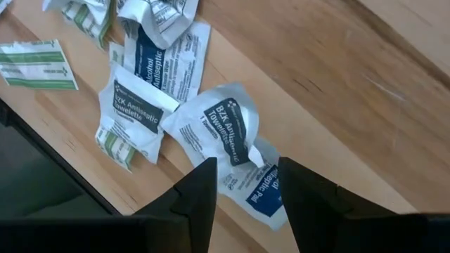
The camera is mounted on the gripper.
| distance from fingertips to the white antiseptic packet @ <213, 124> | 1.2 in |
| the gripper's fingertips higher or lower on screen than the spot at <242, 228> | higher |
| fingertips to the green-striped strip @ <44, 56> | left: 5.7 in; up: 1.8 in; forward: 2.9 in |
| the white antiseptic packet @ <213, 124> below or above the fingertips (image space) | above |
